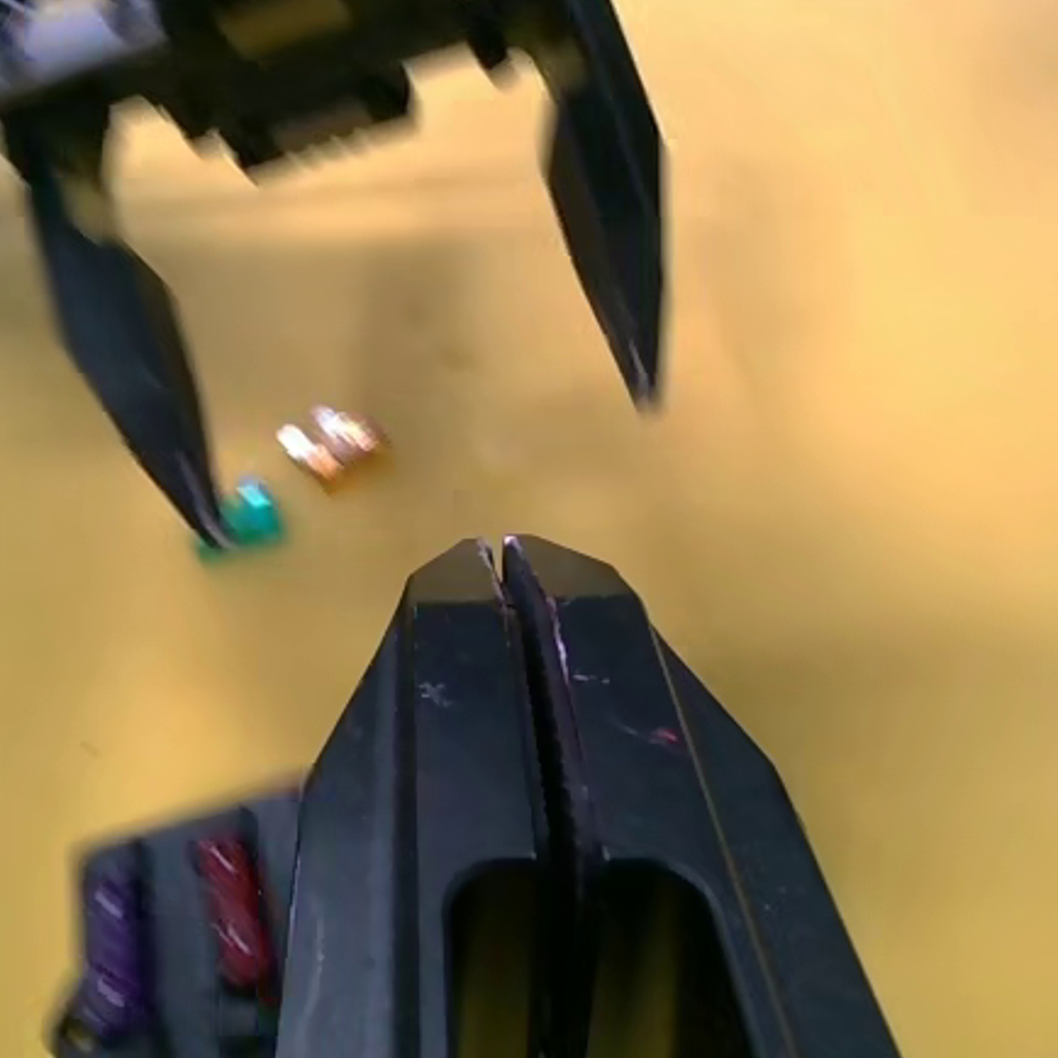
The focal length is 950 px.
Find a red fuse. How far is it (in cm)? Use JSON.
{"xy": [232, 891], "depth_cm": 11.9}
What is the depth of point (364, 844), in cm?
5.9
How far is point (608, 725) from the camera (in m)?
0.07
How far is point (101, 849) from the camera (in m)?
0.13
